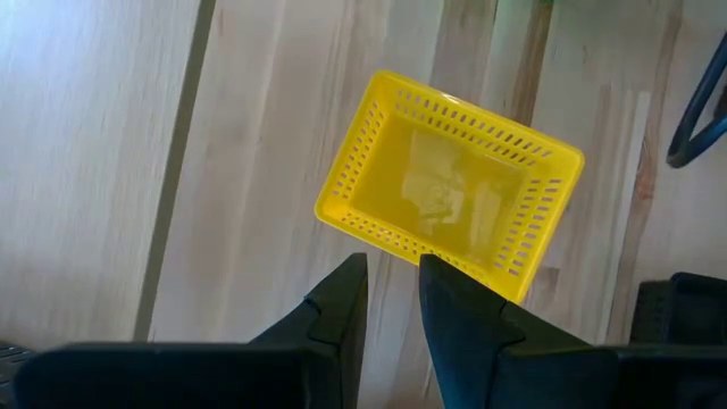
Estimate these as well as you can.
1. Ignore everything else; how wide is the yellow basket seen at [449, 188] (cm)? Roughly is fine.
15 cm.
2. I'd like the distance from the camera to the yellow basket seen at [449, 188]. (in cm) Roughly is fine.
30 cm.
